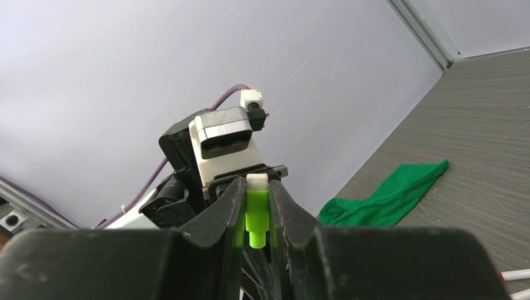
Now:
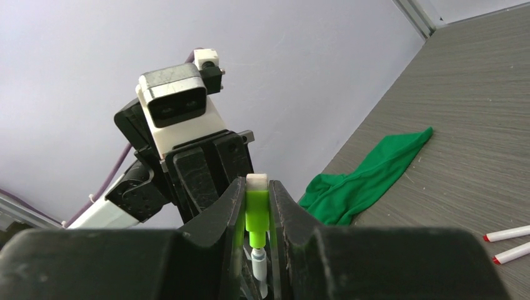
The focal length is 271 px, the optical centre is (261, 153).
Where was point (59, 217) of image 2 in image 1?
[80, 223]
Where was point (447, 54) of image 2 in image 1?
[464, 88]
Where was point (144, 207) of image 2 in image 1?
[175, 222]
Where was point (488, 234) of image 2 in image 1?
[503, 273]
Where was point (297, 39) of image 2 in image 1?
[318, 66]
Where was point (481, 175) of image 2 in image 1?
[496, 212]
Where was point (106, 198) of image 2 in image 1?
[140, 211]
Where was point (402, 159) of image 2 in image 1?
[416, 190]
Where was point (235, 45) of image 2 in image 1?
[258, 70]
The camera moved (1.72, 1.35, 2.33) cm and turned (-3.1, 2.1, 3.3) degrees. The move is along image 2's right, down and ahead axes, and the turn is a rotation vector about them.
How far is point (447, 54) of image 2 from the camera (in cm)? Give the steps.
In image 1: (464, 88)
Lens distortion: small
Corrected for the turn = (464, 88) rotated by (3.1, -2.1, -3.3) degrees = (447, 63)
Parallax in y = 63 - 54 = 9 px, too small to triangulate
Depth ≈ 61.2 cm
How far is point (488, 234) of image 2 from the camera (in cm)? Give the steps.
In image 1: (503, 273)
Lens distortion: small
Corrected for the turn = (503, 273) rotated by (3.1, -2.1, -3.3) degrees = (487, 239)
Parallax in y = 239 - 234 = 5 px, too small to triangulate
Depth ≈ 32.6 cm
